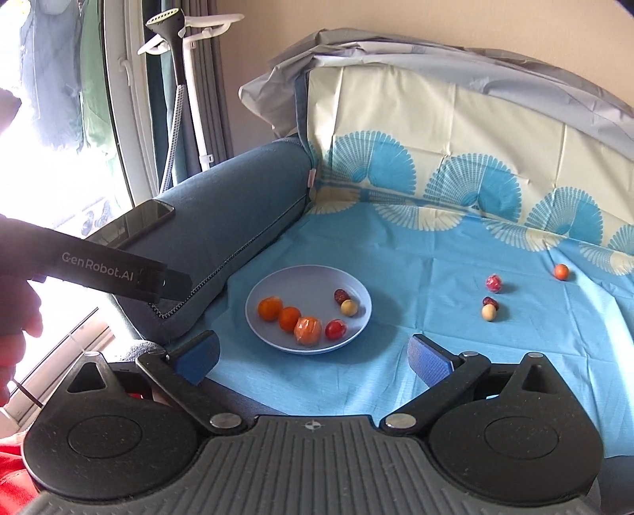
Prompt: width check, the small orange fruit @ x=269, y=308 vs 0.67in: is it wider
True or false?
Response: True

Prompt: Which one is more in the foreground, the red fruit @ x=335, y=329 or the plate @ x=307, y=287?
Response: The red fruit

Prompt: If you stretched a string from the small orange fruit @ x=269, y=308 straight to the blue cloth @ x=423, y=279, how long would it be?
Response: About 290mm

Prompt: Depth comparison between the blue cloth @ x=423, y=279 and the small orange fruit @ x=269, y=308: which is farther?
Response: The blue cloth

